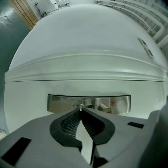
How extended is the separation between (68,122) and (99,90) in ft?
0.46

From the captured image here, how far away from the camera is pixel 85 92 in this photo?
0.17 m

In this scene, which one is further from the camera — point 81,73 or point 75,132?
point 81,73

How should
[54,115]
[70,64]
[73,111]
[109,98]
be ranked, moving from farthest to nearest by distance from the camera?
[70,64], [109,98], [73,111], [54,115]

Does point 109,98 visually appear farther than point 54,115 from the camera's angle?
Yes

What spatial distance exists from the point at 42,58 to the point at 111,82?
1.007 feet

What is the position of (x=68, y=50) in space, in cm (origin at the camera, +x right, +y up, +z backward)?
(-6.5, 14.0, -18.8)

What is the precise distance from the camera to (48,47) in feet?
0.69

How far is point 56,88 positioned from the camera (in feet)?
0.59

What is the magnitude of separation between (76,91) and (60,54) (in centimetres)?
16.2

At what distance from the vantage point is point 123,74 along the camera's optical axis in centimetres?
18.1

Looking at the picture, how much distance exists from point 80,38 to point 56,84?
0.842 feet

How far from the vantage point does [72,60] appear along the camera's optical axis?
180 millimetres

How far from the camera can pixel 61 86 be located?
18.0cm

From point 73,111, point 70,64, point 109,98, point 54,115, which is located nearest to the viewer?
point 54,115

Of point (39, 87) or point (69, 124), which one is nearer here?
point (69, 124)

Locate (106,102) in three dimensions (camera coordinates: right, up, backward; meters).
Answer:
(0.072, -0.058, -0.158)

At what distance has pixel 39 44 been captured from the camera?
0.23 meters

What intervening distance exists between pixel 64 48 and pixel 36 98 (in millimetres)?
260

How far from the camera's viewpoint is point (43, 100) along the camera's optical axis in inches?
6.80

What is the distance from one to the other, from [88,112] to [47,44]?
0.38 m

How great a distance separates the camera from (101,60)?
0.18m

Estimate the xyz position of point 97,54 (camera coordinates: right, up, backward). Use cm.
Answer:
(5.2, 11.0, -17.7)
